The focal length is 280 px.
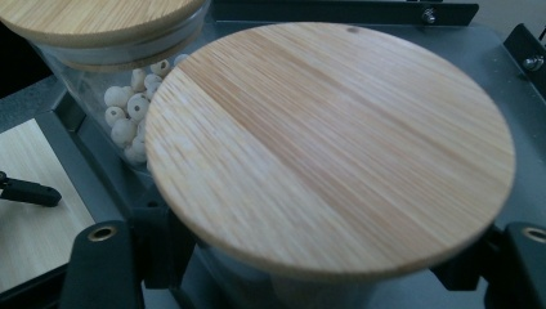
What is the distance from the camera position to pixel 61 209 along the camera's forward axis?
27.6 cm

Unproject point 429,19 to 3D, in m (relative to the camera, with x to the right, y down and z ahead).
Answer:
(0.123, -0.106, 0.219)

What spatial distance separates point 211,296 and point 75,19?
0.334 feet

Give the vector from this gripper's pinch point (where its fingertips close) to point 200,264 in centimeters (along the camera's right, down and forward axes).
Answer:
(-3.9, 3.9, 0.2)

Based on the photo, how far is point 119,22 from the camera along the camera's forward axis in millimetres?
77

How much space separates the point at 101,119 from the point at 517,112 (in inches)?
9.20

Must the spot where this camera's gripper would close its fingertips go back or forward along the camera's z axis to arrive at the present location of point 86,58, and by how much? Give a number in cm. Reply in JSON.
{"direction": "back", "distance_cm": 2.8}

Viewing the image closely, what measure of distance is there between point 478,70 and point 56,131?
269mm

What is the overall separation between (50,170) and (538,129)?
16.76 inches

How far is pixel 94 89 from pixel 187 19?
1.72 inches

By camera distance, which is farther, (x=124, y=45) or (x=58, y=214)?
(x=58, y=214)

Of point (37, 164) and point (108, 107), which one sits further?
point (37, 164)

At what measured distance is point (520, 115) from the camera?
17.5cm

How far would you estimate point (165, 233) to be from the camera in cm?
7.4

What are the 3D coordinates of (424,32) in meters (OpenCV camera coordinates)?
(0.121, -0.097, 0.223)

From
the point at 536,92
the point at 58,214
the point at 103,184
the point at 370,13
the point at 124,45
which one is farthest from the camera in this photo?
the point at 58,214

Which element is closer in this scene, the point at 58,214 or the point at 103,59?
the point at 103,59

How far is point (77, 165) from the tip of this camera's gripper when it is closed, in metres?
0.106

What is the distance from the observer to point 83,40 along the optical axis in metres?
0.075

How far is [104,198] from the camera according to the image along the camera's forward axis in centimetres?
12.6

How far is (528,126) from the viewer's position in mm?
170

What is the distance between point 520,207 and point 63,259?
1.105ft

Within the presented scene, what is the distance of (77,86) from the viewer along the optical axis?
0.329 feet

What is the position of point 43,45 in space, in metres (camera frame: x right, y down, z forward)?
(-0.066, -0.031, 0.079)

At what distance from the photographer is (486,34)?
0.219m

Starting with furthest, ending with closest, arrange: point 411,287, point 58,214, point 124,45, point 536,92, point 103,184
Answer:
point 58,214
point 536,92
point 103,184
point 411,287
point 124,45

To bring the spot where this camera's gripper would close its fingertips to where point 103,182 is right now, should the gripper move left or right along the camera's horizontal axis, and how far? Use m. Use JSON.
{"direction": "left", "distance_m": 0.091}
